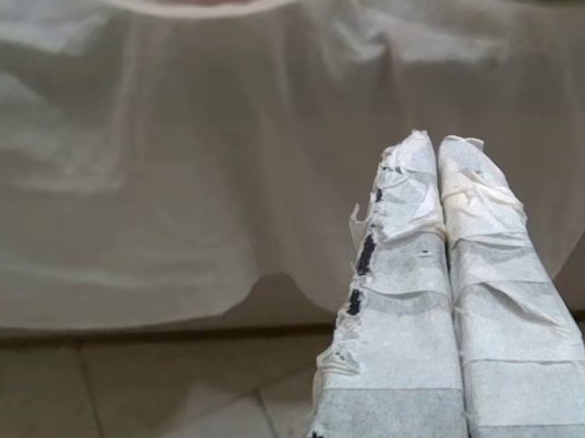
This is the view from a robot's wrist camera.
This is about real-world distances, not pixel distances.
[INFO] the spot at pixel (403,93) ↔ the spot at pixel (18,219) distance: 0.305 m
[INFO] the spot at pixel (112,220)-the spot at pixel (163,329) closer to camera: the spot at pixel (112,220)
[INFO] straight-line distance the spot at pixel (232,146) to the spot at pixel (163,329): 0.397 m
